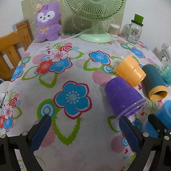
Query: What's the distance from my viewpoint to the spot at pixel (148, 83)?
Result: I'd estimate 19.8 centimeters.
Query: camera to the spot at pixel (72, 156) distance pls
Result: Roughly 12.0 centimeters from the viewpoint.
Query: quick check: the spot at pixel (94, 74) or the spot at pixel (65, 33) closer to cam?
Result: The spot at pixel (94, 74) is the nearer one.
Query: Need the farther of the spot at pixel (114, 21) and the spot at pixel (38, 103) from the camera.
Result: The spot at pixel (114, 21) is farther.
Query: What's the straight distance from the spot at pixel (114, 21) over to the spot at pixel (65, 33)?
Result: It's about 31.6 centimeters.
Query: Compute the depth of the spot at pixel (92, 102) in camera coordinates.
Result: Looks like 19.1 centimeters.
